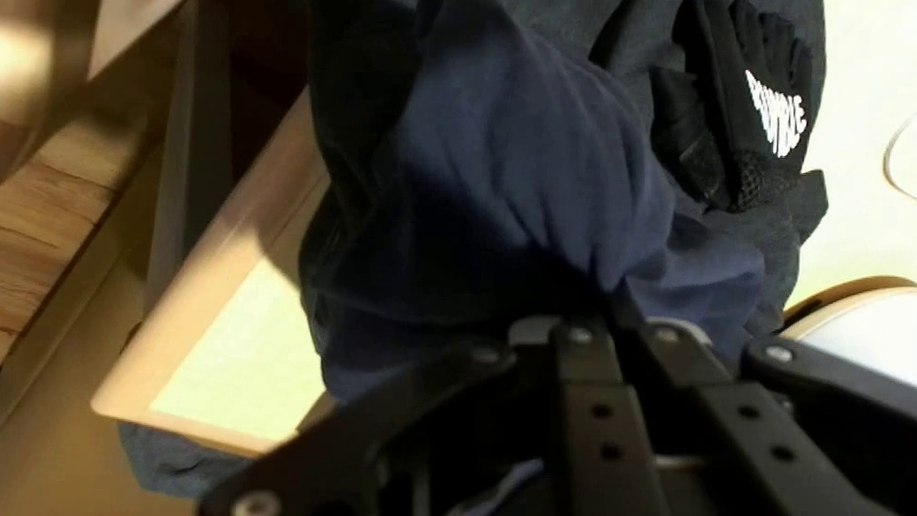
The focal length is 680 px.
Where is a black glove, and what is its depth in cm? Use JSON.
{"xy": [734, 123], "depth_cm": 37.5}
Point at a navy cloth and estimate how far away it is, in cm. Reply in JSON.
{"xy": [523, 225], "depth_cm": 15.2}
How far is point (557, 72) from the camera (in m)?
0.150
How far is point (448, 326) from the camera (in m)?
0.168
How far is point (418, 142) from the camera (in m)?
0.157
